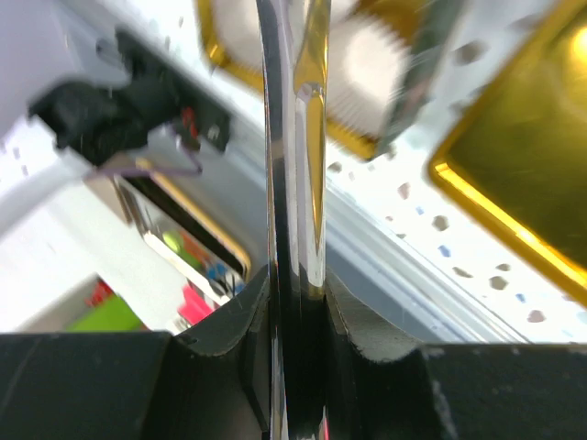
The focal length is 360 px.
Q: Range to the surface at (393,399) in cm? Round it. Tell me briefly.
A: The depth of the surface at (393,399) is 4 centimeters.
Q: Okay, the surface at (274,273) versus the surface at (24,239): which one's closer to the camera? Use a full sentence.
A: Between the surface at (274,273) and the surface at (24,239), the one that comes first in depth is the surface at (274,273).
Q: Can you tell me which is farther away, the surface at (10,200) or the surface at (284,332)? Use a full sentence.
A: Seen from the camera, of the surface at (10,200) and the surface at (284,332) the further one is the surface at (10,200).
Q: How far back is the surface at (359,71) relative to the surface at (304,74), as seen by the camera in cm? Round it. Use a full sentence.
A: The extra depth of the surface at (359,71) over the surface at (304,74) is 14 centimeters.
